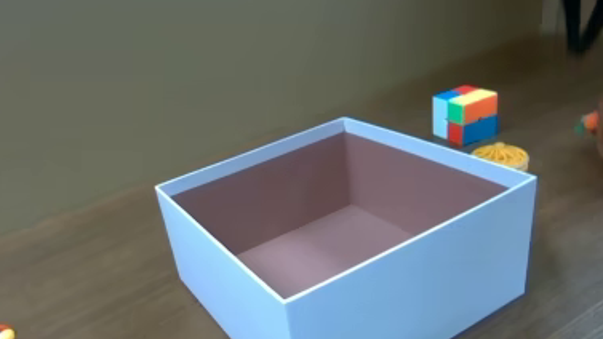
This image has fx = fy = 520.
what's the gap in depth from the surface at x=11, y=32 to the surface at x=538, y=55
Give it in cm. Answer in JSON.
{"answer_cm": 39.0}
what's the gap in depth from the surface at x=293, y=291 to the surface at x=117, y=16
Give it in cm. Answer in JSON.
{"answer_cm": 16.7}
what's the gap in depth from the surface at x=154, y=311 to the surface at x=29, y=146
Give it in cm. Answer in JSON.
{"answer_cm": 14.7}
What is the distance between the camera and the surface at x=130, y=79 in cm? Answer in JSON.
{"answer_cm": 59.6}
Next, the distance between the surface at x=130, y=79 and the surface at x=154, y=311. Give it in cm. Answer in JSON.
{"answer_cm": 30.6}
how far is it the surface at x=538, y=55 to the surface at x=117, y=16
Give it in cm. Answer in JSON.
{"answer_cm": 66.6}
